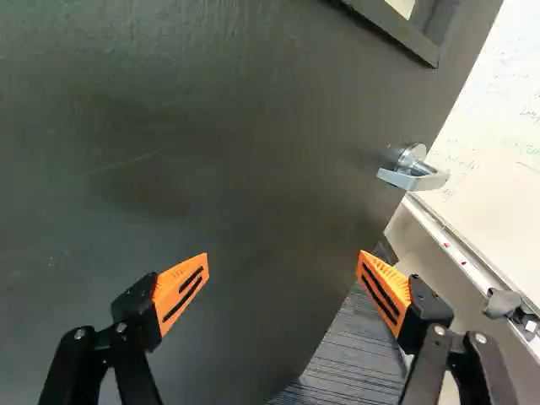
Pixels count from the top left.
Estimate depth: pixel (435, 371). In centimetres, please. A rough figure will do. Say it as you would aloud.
eight centimetres
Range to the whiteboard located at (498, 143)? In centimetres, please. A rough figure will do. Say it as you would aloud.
seventy-four centimetres
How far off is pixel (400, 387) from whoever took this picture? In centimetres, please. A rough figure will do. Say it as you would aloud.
ninety-three centimetres
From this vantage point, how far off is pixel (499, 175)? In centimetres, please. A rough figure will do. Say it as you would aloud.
seventy-one centimetres
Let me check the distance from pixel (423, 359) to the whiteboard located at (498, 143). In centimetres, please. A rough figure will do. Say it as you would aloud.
one hundred seven centimetres
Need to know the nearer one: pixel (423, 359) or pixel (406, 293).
pixel (423, 359)
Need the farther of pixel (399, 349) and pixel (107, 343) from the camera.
pixel (399, 349)
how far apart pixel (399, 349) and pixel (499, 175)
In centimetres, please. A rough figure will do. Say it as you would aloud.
one hundred centimetres
